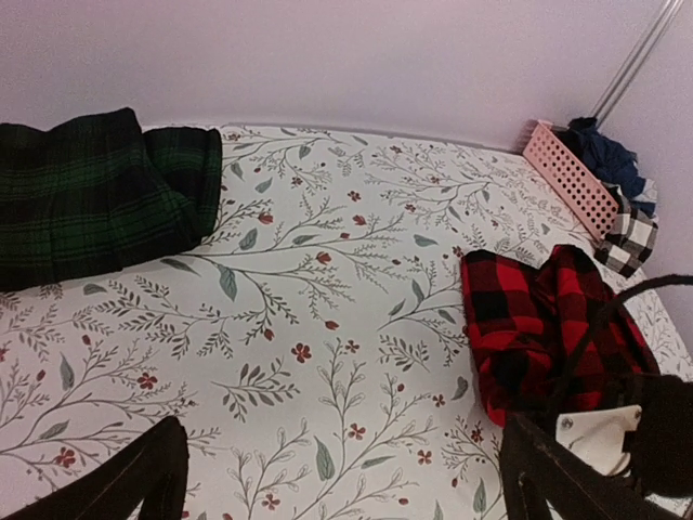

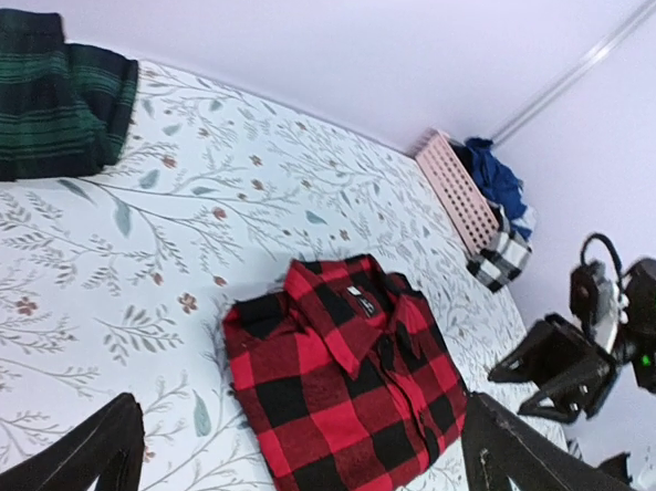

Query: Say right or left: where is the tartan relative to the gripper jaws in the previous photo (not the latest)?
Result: left
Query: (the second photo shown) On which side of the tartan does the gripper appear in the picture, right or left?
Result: right
